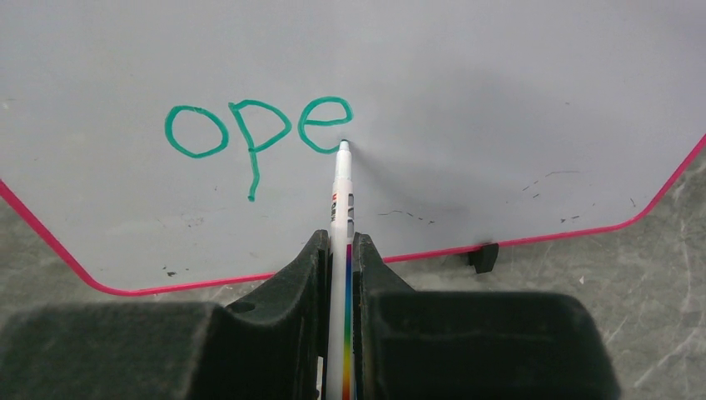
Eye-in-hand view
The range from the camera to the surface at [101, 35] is 14 cm.
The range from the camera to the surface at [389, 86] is 18 cm.
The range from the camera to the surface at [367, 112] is 19 cm.
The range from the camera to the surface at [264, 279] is 27 cm.
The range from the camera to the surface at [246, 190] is 21 cm.
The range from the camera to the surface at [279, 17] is 15 cm.
